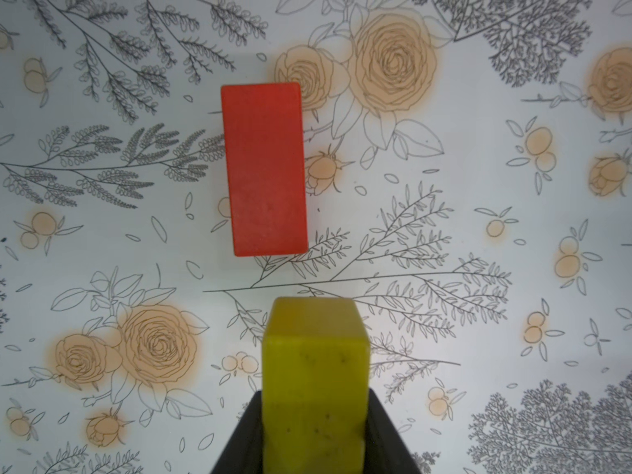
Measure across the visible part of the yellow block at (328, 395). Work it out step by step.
Physical size ≈ 2.7 cm
Opposite edges: (262, 395), (368, 395)
Apparent size = 368 − 262 = 106 px
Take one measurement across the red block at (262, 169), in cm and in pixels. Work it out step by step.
Physical size ≈ 2.9 cm
Opposite edges: (227, 171), (303, 167)
Apparent size = √((303 − 227)² + (171 − 167)²) = 76 px
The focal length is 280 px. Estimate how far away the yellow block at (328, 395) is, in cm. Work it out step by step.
Depth = focal length × physical size ÷ apparent size = 280 × 2.7 ÷ 106 = 7.1 cm
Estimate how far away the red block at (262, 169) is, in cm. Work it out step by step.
Depth = focal length × physical size ÷ apparent size = 280 × 2.9 ÷ 76 = 10.7 cm
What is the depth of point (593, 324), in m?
0.15
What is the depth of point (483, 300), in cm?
14.3
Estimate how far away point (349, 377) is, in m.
0.07
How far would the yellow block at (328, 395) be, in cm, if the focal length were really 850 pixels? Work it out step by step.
Depth = focal length × physical size ÷ apparent size = 850 × 2.7 ÷ 106 = 21.7 cm
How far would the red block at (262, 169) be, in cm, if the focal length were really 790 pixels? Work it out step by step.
Depth = focal length × physical size ÷ apparent size = 790 × 2.9 ÷ 76 = 30.1 cm
